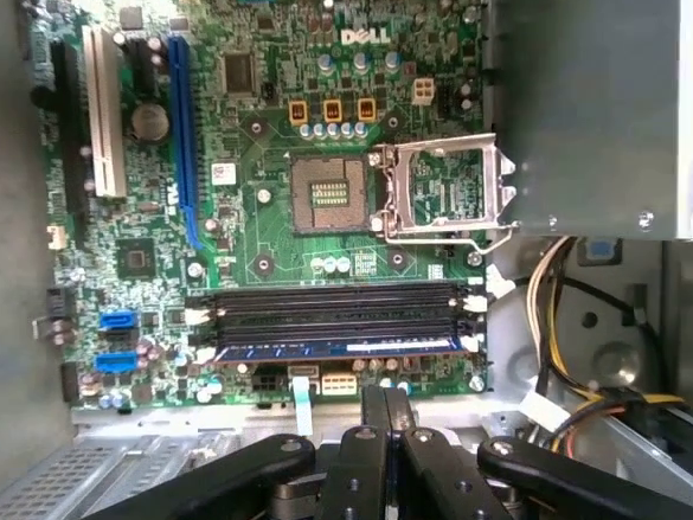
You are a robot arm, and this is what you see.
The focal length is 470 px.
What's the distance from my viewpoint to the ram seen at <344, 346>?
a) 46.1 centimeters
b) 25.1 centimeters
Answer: b
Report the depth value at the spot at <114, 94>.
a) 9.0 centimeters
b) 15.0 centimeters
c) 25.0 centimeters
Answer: c
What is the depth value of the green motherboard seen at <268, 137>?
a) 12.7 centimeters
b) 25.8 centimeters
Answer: b
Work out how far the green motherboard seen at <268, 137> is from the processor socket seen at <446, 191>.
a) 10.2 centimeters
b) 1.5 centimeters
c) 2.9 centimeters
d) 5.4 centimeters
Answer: a
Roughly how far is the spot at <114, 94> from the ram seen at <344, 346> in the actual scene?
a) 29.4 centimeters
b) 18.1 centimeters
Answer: b
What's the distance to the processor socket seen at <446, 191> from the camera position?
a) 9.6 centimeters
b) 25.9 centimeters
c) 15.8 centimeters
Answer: b
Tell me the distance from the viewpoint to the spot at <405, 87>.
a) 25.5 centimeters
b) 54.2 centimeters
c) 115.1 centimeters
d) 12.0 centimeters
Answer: a
